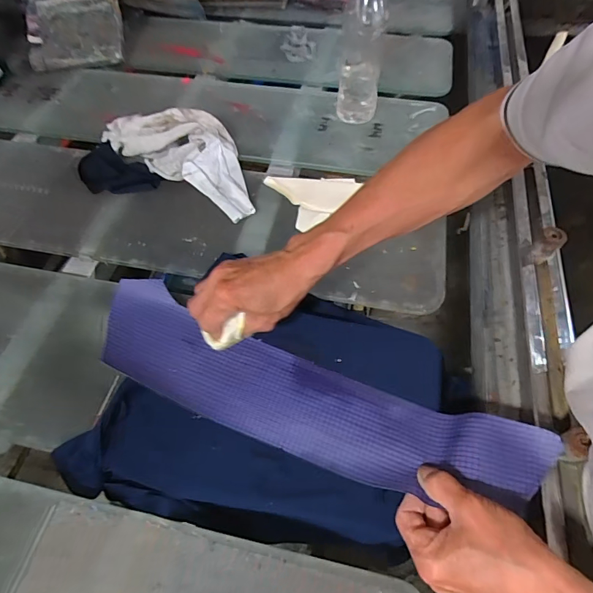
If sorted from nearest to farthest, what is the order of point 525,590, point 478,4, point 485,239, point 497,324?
point 525,590 < point 497,324 < point 485,239 < point 478,4

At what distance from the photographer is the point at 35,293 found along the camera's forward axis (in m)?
0.47

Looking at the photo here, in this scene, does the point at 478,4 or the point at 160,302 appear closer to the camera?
the point at 160,302

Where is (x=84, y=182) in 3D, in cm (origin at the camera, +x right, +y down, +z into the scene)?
(-30.1, -16.2, 56.6)

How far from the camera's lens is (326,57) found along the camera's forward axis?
73.3 cm

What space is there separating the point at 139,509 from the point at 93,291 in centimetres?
25.1

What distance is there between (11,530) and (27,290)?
0.858 ft

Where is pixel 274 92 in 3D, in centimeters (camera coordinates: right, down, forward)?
(-3.7, -35.0, 68.3)

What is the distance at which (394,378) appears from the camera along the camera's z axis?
403 millimetres

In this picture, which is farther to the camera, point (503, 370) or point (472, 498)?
point (503, 370)

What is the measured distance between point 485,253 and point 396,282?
0.12 metres

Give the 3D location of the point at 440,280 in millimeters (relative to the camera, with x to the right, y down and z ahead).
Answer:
(171, -18, 472)

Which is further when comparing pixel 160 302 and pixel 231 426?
pixel 160 302

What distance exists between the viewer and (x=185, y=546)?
32.9 cm

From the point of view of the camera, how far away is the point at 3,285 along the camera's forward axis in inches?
18.82

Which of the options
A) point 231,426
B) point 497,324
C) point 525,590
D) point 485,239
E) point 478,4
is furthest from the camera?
point 478,4

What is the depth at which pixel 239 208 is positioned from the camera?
1.721 ft

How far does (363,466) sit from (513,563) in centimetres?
12.8

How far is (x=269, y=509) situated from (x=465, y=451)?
0.18 m

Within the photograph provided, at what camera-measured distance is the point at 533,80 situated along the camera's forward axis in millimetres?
287

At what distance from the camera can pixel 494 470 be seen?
33.1cm

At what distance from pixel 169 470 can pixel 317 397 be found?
0.15 m

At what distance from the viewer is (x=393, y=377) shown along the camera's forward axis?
40.4 cm
